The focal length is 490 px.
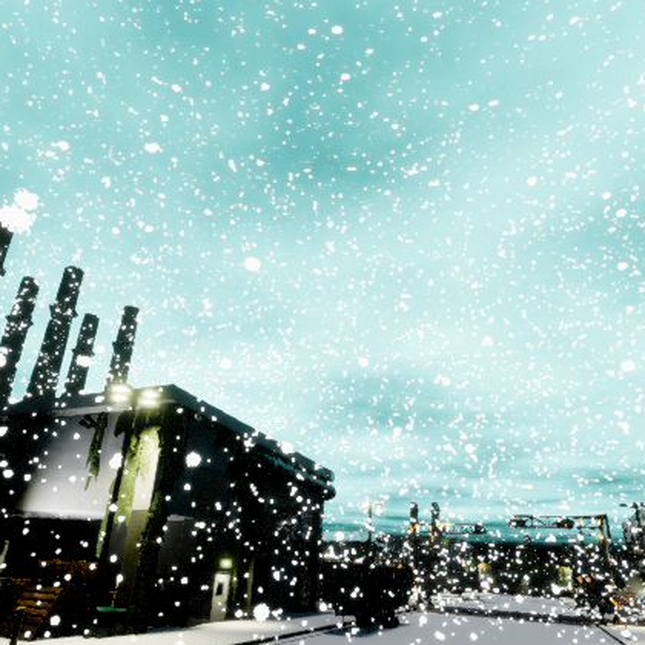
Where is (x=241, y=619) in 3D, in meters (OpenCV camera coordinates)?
(-4.72, 17.45, 26.71)

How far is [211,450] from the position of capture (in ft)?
87.8

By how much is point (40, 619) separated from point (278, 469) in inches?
602

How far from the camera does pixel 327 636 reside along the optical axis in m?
23.9

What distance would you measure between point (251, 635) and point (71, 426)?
14.2 m

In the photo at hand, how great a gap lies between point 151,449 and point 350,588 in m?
13.3

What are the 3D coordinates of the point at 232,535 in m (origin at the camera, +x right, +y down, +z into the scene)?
(-5.29, 12.66, 27.35)

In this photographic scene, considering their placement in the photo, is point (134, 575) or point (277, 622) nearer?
point (134, 575)

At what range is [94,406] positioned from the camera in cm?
2421

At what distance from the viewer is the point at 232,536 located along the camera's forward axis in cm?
2733

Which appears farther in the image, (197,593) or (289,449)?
(197,593)

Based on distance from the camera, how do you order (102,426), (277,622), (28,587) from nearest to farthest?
(28,587) → (102,426) → (277,622)

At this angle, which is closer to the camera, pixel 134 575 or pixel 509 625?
pixel 134 575

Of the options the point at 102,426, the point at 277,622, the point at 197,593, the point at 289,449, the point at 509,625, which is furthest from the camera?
the point at 509,625

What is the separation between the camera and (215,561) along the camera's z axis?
25473 millimetres

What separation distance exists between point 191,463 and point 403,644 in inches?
956

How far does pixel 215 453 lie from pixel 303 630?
10.3 metres

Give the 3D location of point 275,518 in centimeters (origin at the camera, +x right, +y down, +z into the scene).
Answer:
(-328, 1374, 3240)

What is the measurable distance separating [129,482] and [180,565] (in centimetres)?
515

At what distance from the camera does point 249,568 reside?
28.0 meters

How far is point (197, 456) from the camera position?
14.1 feet

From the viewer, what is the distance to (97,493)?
22888 mm

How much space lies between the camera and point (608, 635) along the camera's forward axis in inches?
1289
